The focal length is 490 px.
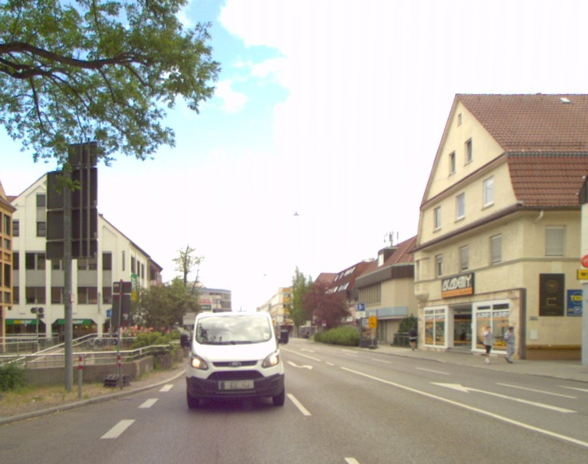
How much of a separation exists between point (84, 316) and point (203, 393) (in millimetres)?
41849

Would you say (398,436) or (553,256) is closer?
(398,436)

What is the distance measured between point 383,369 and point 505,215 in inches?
437

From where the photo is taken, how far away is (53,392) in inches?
464

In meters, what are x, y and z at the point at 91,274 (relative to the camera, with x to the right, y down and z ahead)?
(-20.21, 4.11, 46.33)

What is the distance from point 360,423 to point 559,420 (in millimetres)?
3291

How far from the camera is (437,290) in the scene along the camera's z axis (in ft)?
111

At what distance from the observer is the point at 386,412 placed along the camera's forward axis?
30.4 feet

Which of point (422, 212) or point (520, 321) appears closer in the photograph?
point (520, 321)

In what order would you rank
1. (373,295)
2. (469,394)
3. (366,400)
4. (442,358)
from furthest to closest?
(373,295)
(442,358)
(469,394)
(366,400)

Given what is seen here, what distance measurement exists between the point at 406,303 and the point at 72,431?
150 ft

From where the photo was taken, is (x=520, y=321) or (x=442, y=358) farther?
(x=442, y=358)

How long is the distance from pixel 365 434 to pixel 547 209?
2018 cm

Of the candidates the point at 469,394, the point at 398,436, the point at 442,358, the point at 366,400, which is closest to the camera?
the point at 398,436

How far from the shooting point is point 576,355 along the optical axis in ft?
79.0

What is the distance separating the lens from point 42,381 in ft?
38.7

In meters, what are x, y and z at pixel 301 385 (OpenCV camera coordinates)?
(0.17, 4.50, 13.92)

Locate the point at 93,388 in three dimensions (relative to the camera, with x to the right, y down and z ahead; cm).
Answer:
(-575, 438, 1275)

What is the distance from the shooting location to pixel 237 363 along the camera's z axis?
28.8 ft

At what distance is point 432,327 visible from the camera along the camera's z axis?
34.2 meters

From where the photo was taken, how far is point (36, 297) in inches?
1759

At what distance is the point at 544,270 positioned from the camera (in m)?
24.7

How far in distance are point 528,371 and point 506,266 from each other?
7.63m
